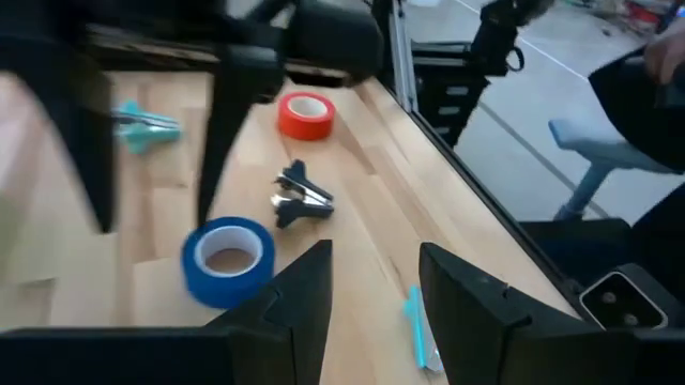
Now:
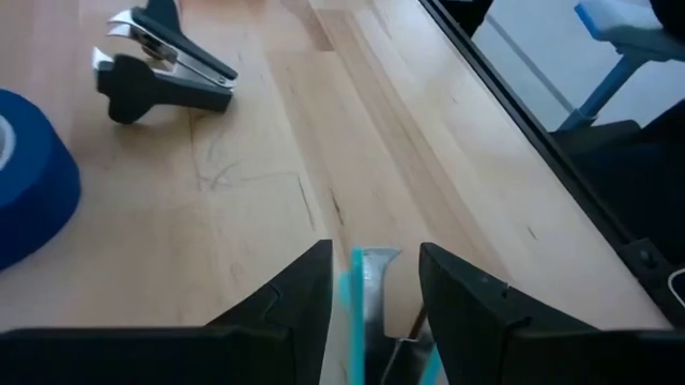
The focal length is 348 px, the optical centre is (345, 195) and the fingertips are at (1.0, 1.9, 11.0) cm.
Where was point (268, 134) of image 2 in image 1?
[353, 229]
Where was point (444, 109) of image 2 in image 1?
[447, 207]
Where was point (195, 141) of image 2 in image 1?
[317, 234]
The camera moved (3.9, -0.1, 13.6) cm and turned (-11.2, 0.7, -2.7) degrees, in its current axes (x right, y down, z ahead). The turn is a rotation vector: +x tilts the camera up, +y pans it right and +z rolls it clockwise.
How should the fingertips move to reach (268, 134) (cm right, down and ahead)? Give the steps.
In image 1: (353, 229)
Lens distortion: small
With the camera's turn undone = (353, 229) rotated by (11.2, -0.7, 2.7) degrees = (349, 161)
Parallax in x = 349 − 268 = 81 px
Pixels from centre = 349 − 345 = 4 px
Depth = (focal length × move right − pixels from centre × move ahead) ÷ parallax = (348 × 3.9 − 4 × 13.6) ÷ 81 = (1357.2 − 54.4) ÷ 81 = 1302.8 ÷ 81 = 16.1 cm
Right of the camera = (x − centre x) × depth ÷ focal length = (268 − 345) × 16.1 ÷ 348 = -3.6 cm
Down from the camera = (y − centre y) × depth ÷ focal length = (134 − 195) × 16.1 ÷ 348 = -2.8 cm
Offset = (right, down, depth) − fingertips = (-3.6, -2.8, 16.1) − (1.0, 1.9, 11.0) = (-4.6, -4.7, 5.1) cm
Between the fingers? no
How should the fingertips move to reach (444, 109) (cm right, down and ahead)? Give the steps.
In image 1: (447, 207)
Lens distortion: small
With the camera's turn undone = (447, 207) rotated by (11.2, -0.7, 2.7) degrees = (444, 143)
Parallax in y = 143 − 109 = 34 px
Pixels from centre = 143 − 195 = -52 px
Depth = (focal length × move down − pixels from centre × move ahead) ÷ parallax = (348 × (-0.1) − (-52) × 13.6) ÷ 34 = (-34.8 − (-707.2)) ÷ 34 = 672.4 ÷ 34 = 19.8 cm
Right of the camera = (x − centre x) × depth ÷ focal length = (444 − 345) × 19.8 ÷ 348 = 5.6 cm
Down from the camera = (y − centre y) × depth ÷ focal length = (109 − 195) × 19.8 ÷ 348 = -4.9 cm
Offset = (right, down, depth) − fingertips = (5.6, -4.9, 19.8) − (1.0, 1.9, 11.0) = (4.6, -6.8, 8.8) cm
Between the fingers? no
